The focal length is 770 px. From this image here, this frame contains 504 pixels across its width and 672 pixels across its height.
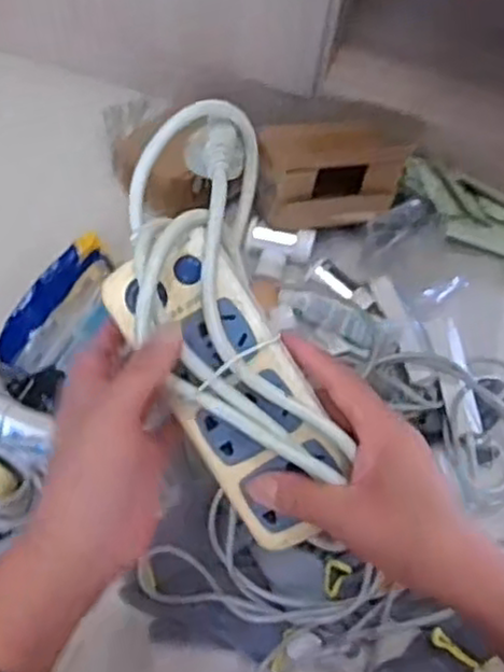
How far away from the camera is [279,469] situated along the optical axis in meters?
0.404

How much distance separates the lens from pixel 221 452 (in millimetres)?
410

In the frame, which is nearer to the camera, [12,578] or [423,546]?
[12,578]

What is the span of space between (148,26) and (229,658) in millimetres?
895

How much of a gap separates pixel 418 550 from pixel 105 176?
3.218 feet

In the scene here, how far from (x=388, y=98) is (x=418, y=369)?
20.48 inches

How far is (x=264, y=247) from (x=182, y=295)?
73.3 cm

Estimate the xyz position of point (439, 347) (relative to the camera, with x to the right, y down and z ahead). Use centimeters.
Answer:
(25.0, 1.7, 104.7)

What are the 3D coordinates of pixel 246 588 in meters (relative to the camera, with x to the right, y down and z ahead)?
(-0.007, 0.293, 0.876)

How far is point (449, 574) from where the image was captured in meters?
0.363

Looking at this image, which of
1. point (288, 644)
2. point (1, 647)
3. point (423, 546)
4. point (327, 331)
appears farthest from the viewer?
point (327, 331)

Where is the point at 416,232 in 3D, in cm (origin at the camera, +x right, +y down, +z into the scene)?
(23.6, -14.9, 114.4)

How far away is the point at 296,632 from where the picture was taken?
33.72 inches

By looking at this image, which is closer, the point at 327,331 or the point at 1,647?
the point at 1,647

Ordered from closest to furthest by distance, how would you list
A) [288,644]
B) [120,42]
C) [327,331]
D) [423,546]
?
[423,546] → [288,644] → [327,331] → [120,42]

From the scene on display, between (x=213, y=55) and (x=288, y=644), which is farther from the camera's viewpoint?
(x=213, y=55)

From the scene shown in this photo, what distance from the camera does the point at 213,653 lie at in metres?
0.867

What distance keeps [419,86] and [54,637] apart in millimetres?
1175

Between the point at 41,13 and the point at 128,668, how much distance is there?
3.198 feet

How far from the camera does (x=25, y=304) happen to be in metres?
1.000

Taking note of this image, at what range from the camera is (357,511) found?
0.376 meters

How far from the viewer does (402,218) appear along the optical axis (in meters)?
1.134

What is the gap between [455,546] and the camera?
1.216 feet
